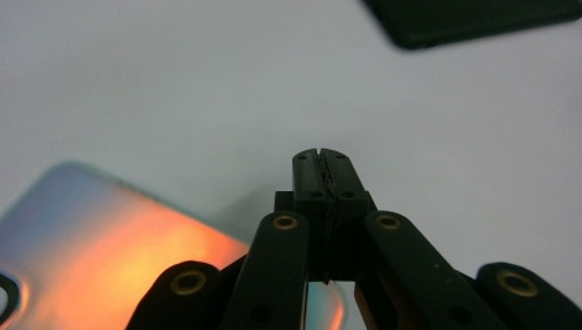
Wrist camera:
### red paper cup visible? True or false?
false

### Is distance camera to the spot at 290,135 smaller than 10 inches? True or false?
true

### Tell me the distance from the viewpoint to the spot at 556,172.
6.2 inches, roughly.

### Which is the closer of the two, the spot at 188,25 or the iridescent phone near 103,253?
Closer: the iridescent phone near 103,253

